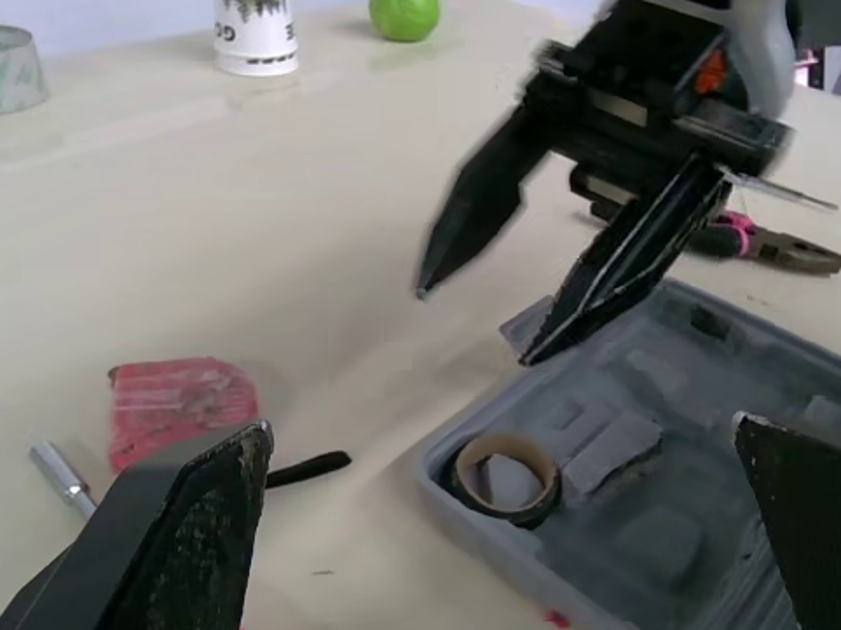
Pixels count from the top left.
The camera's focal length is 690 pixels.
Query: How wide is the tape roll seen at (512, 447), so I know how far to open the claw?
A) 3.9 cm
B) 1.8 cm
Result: A
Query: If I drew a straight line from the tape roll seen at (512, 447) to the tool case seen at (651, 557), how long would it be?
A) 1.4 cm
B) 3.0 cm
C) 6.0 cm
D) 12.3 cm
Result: C
